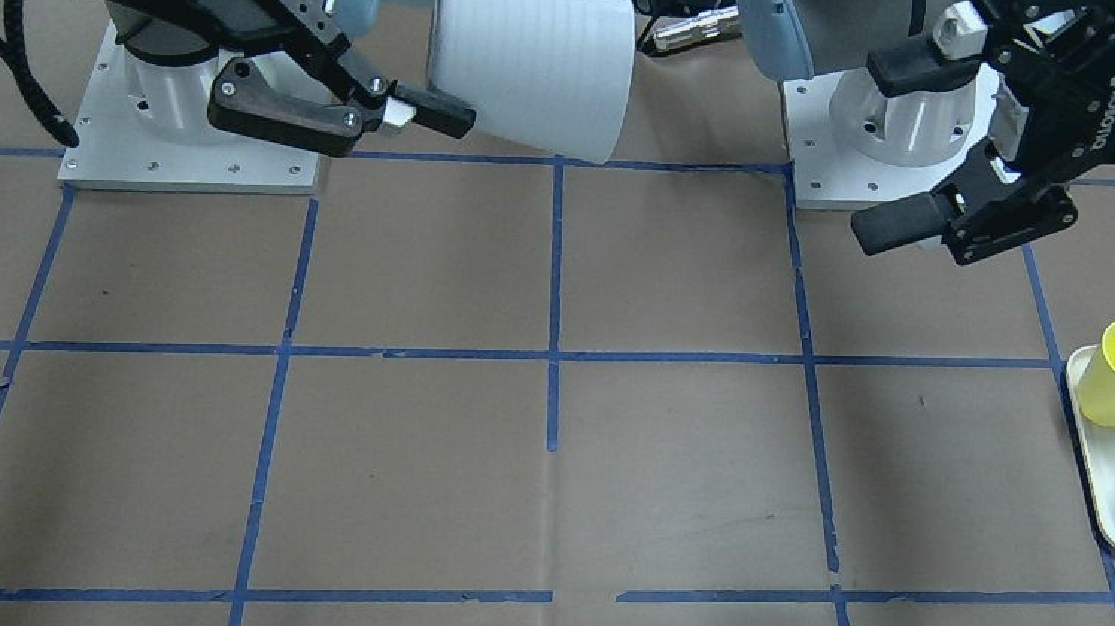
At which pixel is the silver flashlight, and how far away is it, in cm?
(707, 24), 117.2 cm
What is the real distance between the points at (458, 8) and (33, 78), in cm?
90.4
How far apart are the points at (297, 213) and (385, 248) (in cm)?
9.9
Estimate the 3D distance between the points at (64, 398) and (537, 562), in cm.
45.2
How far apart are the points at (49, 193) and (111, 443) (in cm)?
31.4
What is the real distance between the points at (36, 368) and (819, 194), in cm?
77.1
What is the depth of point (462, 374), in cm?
95.2
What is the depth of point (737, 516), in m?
0.897
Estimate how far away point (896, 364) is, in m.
0.985
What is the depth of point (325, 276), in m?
1.000
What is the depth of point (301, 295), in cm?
99.3
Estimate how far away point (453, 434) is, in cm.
92.3
